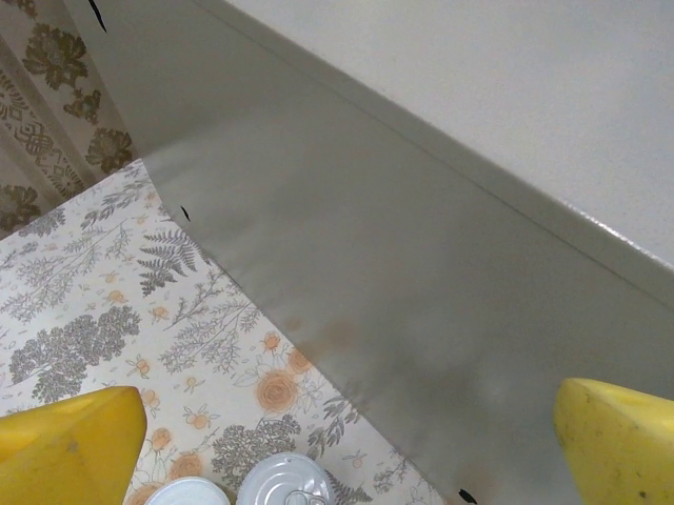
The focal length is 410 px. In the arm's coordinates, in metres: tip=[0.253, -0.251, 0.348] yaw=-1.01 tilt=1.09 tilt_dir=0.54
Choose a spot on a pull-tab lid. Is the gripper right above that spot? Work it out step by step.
Pull-tab lid: at (284, 479)
Going straight down, the gripper lands: below the image
Error right in the image: about -0.041 m
Error up in the image: about 0.022 m
Image right, in the arm's axes = (cos(yaw), sin(yaw)) = (cos(-1.01), sin(-1.01)) = (0.532, -0.847)
Image up, in the arm's axes = (-sin(yaw), cos(yaw)) = (0.847, 0.532)
Move = error right * image right + error up * image up = -0.041 * (0.532, -0.847) + 0.022 * (0.847, 0.532) = (-0.003, 0.046) m
Goal = tip + move = (0.253, -0.251) + (-0.003, 0.046) = (0.250, -0.205) m
Distance to move = sqrt((-0.003)^2 + 0.046^2) = 0.046 m
Lined up (within 0.02 m)? 0.046 >= 0.02, so no
